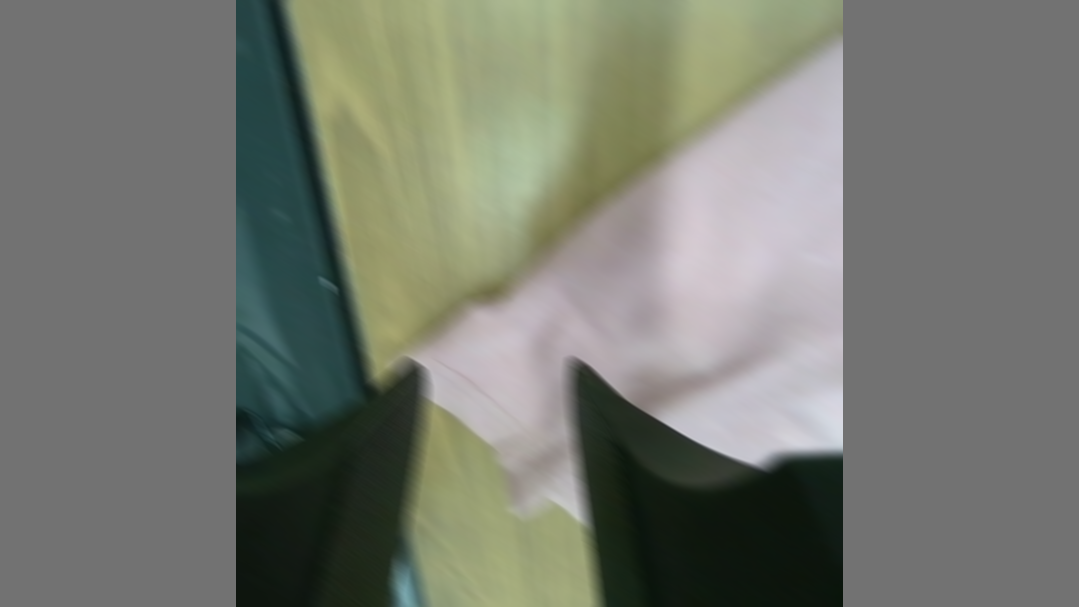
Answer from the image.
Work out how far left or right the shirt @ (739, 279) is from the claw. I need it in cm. 8.9 cm right.
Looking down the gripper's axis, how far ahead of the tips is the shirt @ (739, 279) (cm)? 4.3 cm from the fingertips.
